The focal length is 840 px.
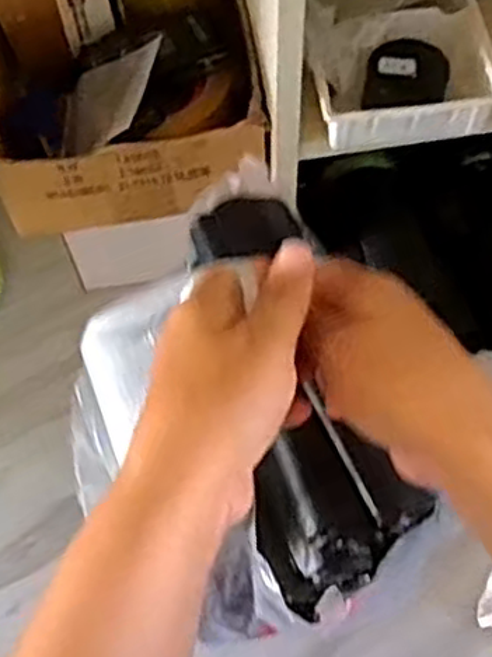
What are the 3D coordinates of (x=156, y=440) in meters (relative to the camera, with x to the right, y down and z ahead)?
(-0.032, 0.040, 0.302)

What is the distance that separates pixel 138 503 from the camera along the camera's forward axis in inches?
11.67

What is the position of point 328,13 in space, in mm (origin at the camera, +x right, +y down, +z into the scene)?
(50, -191, 503)

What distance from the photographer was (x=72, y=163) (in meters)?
0.532

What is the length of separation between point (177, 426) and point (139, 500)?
0.029 meters

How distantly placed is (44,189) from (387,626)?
41.1cm

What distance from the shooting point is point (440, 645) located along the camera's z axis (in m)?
0.649

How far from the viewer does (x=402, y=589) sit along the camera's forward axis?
0.661 meters

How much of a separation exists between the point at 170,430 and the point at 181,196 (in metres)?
0.306

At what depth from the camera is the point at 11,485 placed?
2.339 feet

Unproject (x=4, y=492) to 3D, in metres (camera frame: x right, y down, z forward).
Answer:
(-0.204, 0.138, 0.710)

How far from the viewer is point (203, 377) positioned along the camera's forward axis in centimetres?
30.8

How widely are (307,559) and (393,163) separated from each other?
38.3 centimetres

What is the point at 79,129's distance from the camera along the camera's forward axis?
0.571m

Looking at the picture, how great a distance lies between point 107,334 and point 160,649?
22.8 centimetres

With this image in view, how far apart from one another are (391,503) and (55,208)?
0.309 m

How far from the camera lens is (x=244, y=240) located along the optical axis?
505mm

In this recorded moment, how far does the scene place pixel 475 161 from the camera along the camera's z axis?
744 mm
